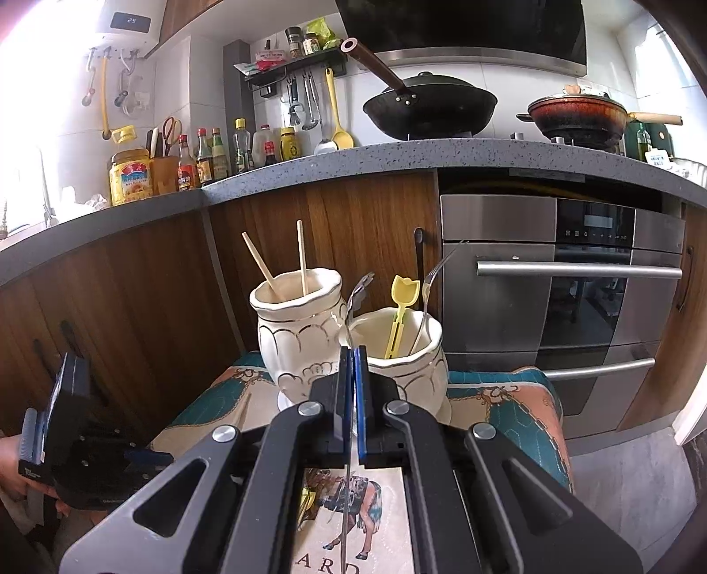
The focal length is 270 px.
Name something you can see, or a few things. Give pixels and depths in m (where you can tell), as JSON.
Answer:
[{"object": "steel oven", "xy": [561, 287], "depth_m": 0.368}, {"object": "holder", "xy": [398, 353]}, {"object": "thin metal utensil", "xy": [347, 508], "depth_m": 0.170}, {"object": "wok", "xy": [431, 104], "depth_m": 0.472}, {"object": "yellow tulip pick", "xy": [400, 305], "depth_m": 0.233}, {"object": "fork", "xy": [429, 282]}]

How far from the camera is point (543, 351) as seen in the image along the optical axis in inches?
16.66

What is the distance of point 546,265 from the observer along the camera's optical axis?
331 mm

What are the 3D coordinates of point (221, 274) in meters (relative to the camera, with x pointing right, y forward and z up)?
(-0.297, 0.577, 0.035)

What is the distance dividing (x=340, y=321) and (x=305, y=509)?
0.169 m

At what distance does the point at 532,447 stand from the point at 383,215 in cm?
38.2

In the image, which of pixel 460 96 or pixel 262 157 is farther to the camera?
pixel 262 157

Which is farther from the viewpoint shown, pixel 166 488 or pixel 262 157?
pixel 262 157

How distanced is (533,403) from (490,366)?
9.86 inches

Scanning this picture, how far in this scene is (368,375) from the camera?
9.8 cm

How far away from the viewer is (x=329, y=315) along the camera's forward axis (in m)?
0.219

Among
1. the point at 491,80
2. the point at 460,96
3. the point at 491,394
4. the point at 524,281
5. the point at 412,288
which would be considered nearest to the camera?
the point at 412,288

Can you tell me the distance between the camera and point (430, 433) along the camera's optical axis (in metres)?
0.068

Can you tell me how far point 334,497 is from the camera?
18.4 cm

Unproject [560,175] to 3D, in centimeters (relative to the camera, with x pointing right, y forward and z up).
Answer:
(41.5, 38.2, 22.6)

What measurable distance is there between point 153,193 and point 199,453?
98.8cm

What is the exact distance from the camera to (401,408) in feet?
0.257

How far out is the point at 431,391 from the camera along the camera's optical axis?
0.618 feet
